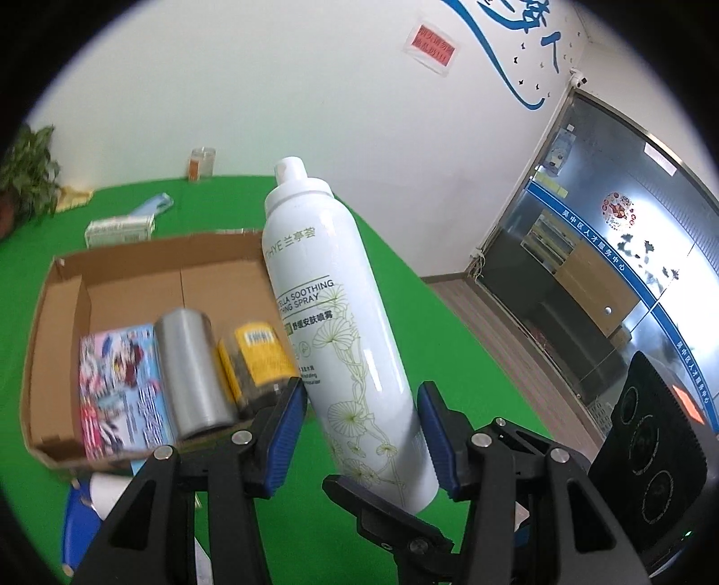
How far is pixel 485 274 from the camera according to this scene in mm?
2332

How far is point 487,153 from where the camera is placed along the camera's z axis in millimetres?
1374

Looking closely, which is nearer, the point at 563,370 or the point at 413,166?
the point at 413,166

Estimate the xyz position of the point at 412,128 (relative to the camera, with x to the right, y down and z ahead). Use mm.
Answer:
(234, -829, 1037)

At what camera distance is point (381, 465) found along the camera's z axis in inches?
4.02

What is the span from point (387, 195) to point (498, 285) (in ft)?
4.932

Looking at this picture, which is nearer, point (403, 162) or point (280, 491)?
point (280, 491)

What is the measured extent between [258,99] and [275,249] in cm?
90.9

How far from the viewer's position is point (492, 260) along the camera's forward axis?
2249 mm

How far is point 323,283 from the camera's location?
0.360ft

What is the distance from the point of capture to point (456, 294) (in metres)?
2.260

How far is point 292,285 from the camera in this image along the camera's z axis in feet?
0.367

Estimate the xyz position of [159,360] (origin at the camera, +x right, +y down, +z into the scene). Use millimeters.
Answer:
(-232, 56, 253)

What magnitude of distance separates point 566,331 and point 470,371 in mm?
1930

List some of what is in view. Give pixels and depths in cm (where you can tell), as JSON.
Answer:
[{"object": "silver can", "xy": [191, 373], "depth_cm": 23.8}, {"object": "green table", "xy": [427, 341], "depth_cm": 54.0}, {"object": "colourful picture box", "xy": [119, 391]}, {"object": "open cardboard box", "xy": [134, 274], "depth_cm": 37.1}, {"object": "yellow-labelled jar", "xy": [258, 365], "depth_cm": 27.6}, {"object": "small carton", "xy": [119, 231]}]

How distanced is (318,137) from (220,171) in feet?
1.265

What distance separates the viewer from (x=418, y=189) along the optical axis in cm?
136.4

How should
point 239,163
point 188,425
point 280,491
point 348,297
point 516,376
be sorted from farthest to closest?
point 516,376 > point 239,163 > point 280,491 > point 188,425 > point 348,297
